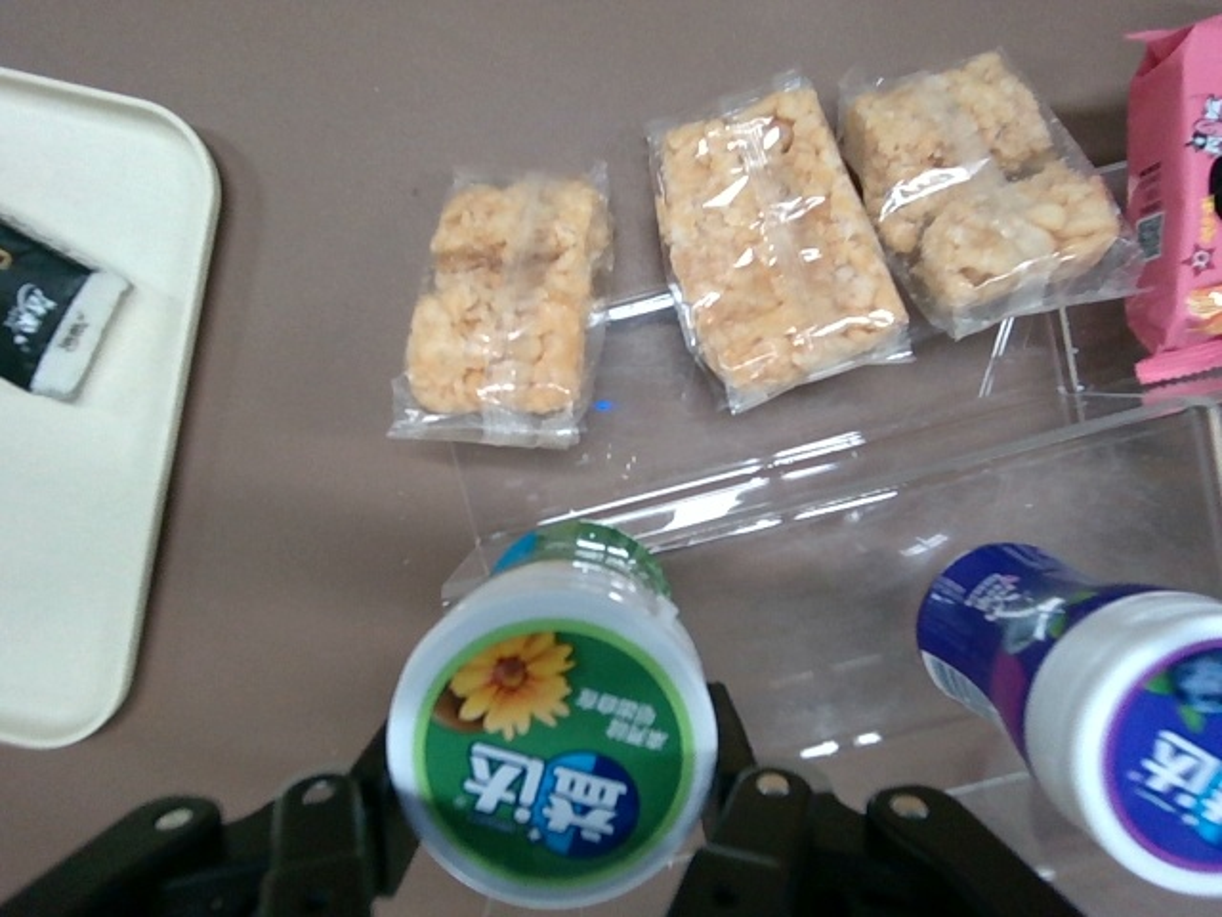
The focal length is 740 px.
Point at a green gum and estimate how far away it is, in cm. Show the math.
Position in the image: (554, 734)
Edges: (397, 793), (699, 659)
Size in pixels = sqrt((699 - 397)^2 + (793 - 659)^2) = 330 px
Physical size: about 5.3 cm
Distance from the camera = focal length * physical size / size in pixels = 740 * 5.3 / 330 = 11.9 cm
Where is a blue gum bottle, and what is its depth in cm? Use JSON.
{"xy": [1089, 719], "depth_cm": 13.7}
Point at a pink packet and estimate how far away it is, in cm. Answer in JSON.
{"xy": [1175, 190], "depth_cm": 23.5}
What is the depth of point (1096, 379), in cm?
28.8
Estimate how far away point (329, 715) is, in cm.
30.9
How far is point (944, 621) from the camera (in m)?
0.202
